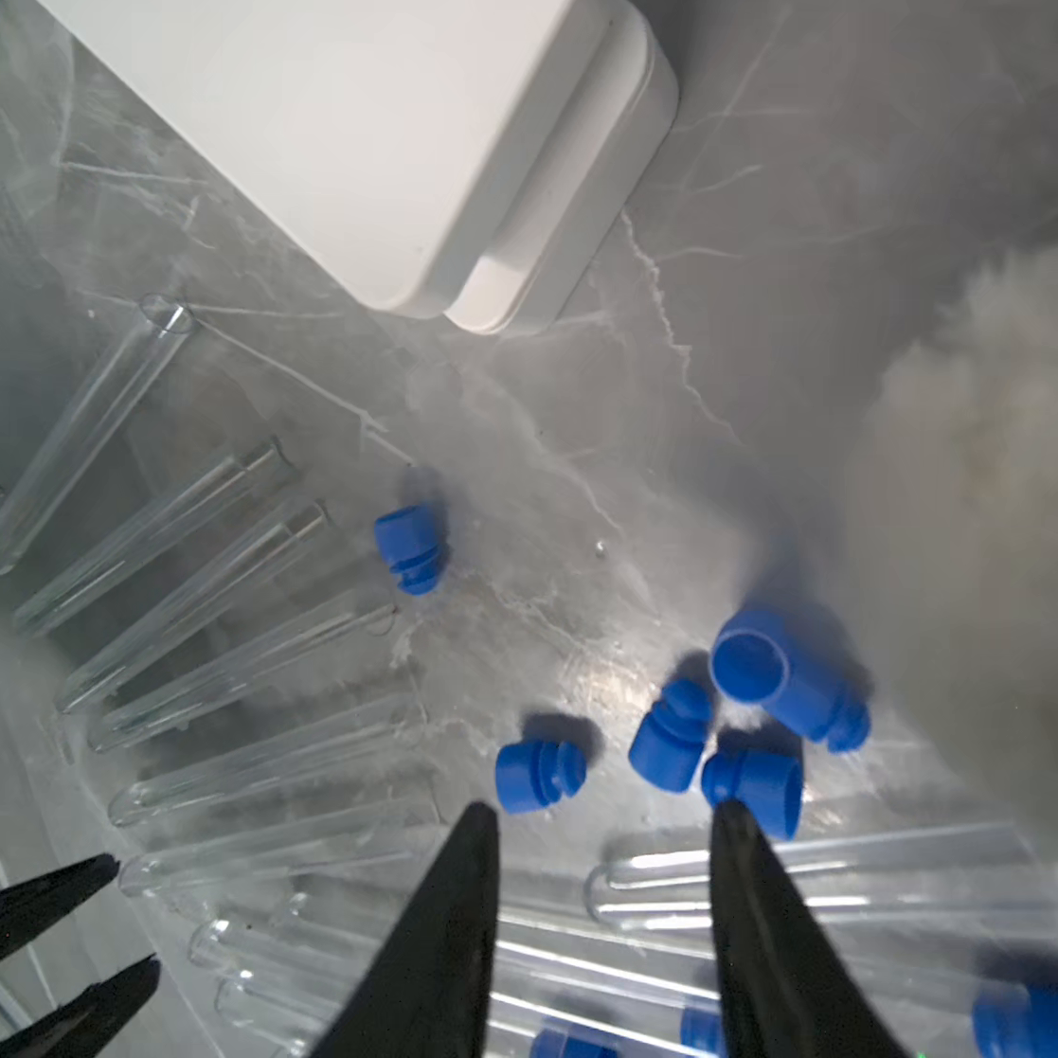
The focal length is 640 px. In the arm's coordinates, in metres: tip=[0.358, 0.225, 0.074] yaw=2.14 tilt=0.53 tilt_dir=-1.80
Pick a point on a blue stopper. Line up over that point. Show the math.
Blue stopper: pixel (672, 732)
Where the gripper would land: (683, 689)
Gap right in the image ≈ 0.000 m
Gap up in the image ≈ -0.008 m
Image right, in the arm's axes = (cos(yaw), sin(yaw)) = (cos(2.14), sin(2.14)) = (-0.539, 0.842)
Image up, in the arm's axes = (-sin(yaw), cos(yaw)) = (-0.842, -0.539)
Move = gap right × image right + gap up × image up = 0.000 × (-0.539, 0.842) + (-0.008) × (-0.842, -0.539) = (0.007, 0.004) m
Goal = tip + move = (0.358, 0.225) + (0.007, 0.004) = (0.365, 0.229) m
Length of the move = √(0.007² + 0.004²) = 0.008 m
Lined up already (within 0.02 m)? 0.008 < 0.02, so yes
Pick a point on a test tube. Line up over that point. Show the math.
Test tube: pixel (161, 326)
Where the gripper would land: (683, 689)
Gap right in the image ≈ -0.176 m
Gap up in the image ≈ 0.085 m
Image right, in the arm's axes = (cos(yaw), sin(yaw)) = (cos(2.14), sin(2.14)) = (-0.539, 0.842)
Image up, in the arm's axes = (-sin(yaw), cos(yaw)) = (-0.842, -0.539)
Move = gap right × image right + gap up × image up = -0.176 × (-0.539, 0.842) + 0.085 × (-0.842, -0.539) = (0.023, -0.194) m
Goal = tip + move = (0.358, 0.225) + (0.023, -0.194) = (0.381, 0.031) m
Length of the move = √(0.023² + (-0.194)²) = 0.195 m
Lined up already (within 0.02 m)? 0.195 ≥ 0.02, so no
